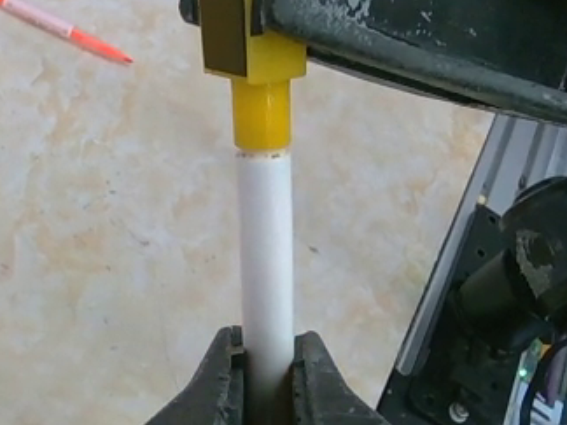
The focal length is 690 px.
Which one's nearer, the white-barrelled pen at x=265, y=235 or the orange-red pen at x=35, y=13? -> the white-barrelled pen
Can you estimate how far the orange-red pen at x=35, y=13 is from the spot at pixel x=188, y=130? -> 131mm
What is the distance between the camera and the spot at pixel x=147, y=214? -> 435mm
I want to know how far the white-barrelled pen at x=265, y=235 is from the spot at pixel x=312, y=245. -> 368mm
